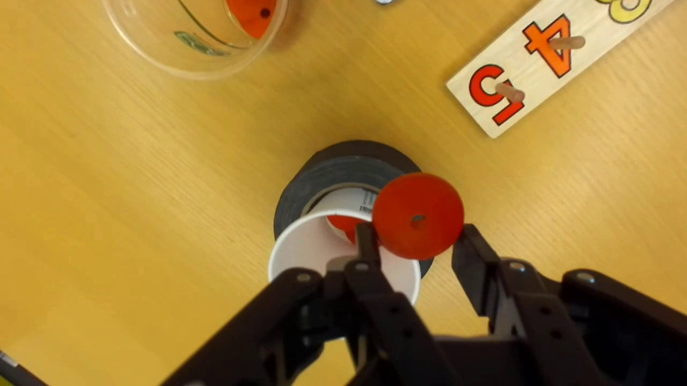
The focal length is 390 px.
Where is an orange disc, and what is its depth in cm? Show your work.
Pixel: (418, 215)
Endpoints: (399, 177), (437, 254)
Span in pixels = √((437 - 399)² + (254 - 177)²) = 86 px
Real span ≈ 3.5 cm
Depth = focal length · real span / span in pixels = 390 · 3.5 / 86 = 15.9 cm
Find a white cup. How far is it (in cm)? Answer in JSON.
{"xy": [308, 244], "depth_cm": 28.3}
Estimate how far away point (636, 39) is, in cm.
25.9
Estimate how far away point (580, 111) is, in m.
0.279
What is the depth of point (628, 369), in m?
0.108
